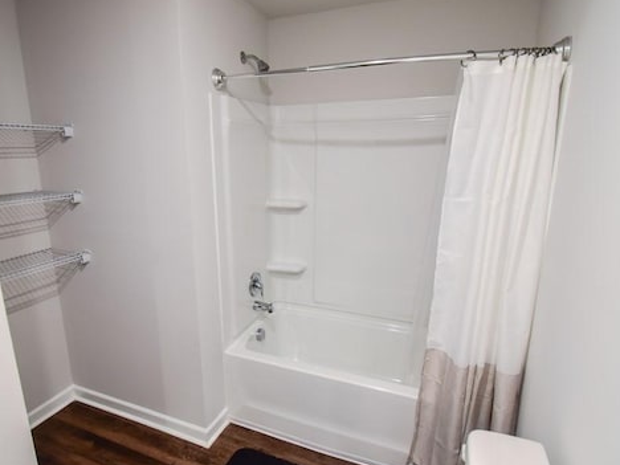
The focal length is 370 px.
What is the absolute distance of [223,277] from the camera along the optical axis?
200 centimetres

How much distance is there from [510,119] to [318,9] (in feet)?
4.43

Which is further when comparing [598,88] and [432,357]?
[432,357]

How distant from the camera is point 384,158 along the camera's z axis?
88.8 inches

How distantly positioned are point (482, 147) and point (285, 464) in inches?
67.7

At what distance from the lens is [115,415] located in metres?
2.13

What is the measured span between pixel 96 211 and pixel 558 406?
6.97 ft

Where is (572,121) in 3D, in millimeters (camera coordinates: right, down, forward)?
(837, -356, 1277)

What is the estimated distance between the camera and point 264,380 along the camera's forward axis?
1982 millimetres

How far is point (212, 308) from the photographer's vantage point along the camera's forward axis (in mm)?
1926

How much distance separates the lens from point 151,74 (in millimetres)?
1603

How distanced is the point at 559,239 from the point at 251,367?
154cm

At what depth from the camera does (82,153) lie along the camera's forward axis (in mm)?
1811

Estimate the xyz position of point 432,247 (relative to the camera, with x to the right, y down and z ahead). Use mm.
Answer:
(569, 72, 1795)

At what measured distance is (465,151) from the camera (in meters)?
1.51

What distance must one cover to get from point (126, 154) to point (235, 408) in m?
1.55

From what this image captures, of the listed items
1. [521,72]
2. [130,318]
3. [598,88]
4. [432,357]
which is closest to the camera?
[598,88]

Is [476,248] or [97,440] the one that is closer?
[476,248]

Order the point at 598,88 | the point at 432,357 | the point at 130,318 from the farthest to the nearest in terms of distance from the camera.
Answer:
the point at 130,318
the point at 432,357
the point at 598,88

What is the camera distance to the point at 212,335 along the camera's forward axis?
1.94 meters

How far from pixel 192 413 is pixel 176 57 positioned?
1811 millimetres

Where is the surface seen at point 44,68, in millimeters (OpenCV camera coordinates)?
(-1373, -846, 1782)

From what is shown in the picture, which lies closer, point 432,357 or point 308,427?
point 432,357
